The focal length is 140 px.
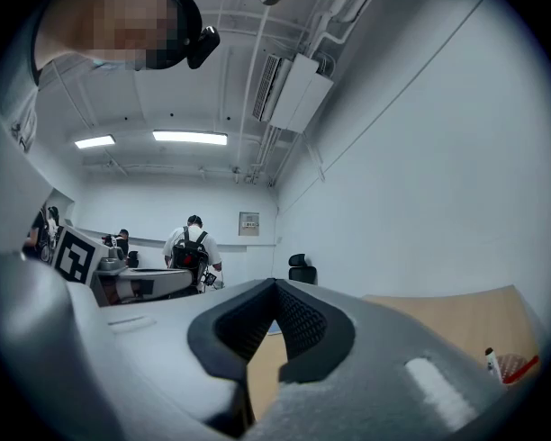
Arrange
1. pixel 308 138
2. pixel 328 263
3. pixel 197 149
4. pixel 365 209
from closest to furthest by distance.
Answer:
pixel 365 209
pixel 328 263
pixel 308 138
pixel 197 149

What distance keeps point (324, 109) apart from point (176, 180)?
3.250 metres

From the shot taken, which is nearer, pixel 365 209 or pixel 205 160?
pixel 365 209

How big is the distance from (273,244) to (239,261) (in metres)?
0.798

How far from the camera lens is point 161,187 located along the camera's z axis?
2.498 metres

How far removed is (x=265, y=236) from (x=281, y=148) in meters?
1.835

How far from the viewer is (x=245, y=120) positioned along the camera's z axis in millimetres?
1856

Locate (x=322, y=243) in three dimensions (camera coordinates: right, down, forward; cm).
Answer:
(55.9, 27.5, 155.1)

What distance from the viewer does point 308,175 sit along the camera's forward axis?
1.914 meters

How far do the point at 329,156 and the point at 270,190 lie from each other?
1975 millimetres

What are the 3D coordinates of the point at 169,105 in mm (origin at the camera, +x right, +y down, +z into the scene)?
(-1705, -1808, 1406)

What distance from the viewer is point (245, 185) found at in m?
3.103

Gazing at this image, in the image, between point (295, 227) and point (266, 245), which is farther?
point (266, 245)

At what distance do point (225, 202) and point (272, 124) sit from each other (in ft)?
6.252

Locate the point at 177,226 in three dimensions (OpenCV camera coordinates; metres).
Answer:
(-2.028, 0.141, 2.473)

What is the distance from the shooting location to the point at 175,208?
2.521m

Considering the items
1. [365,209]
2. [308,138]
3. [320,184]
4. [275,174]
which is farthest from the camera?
[275,174]

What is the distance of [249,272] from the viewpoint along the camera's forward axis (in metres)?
2.701

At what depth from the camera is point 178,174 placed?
266.8cm

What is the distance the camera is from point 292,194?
2433 millimetres

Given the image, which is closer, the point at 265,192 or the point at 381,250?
the point at 381,250

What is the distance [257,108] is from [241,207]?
78.72 inches

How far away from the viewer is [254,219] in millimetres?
2984
